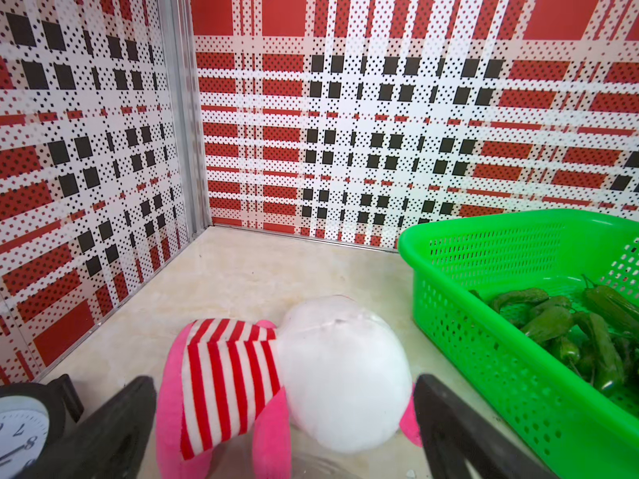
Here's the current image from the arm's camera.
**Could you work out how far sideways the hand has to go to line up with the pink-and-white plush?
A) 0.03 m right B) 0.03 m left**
A

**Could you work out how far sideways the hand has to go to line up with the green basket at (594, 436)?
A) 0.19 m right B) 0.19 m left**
A

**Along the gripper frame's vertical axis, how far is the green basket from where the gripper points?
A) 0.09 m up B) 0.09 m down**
B

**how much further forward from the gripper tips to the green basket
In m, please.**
0.03 m

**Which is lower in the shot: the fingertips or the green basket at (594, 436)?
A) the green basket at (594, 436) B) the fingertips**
A

